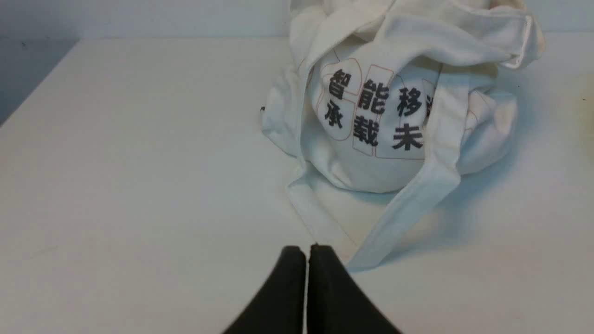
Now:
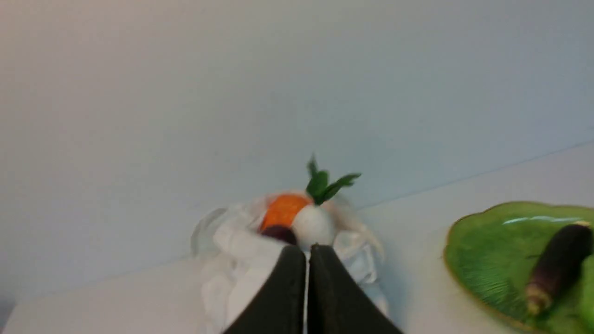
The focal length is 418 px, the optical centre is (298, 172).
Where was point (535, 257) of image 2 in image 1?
out of view
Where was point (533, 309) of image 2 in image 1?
out of view
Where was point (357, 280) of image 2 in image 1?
[513, 53]
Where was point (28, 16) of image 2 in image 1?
out of view
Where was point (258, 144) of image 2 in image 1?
out of view
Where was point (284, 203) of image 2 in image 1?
out of view
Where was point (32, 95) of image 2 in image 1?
out of view
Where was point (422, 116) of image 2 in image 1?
out of view
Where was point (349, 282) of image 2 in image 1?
on the gripper
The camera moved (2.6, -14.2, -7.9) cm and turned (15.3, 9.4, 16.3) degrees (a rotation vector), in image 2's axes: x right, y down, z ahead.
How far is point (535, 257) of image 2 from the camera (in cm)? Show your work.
In image 1: out of view, so can't triangulate
Depth by eye ≈ 55.0 cm
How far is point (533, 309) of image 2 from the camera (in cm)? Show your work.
In image 1: out of view, so can't triangulate
Depth by eye ≈ 45.3 cm
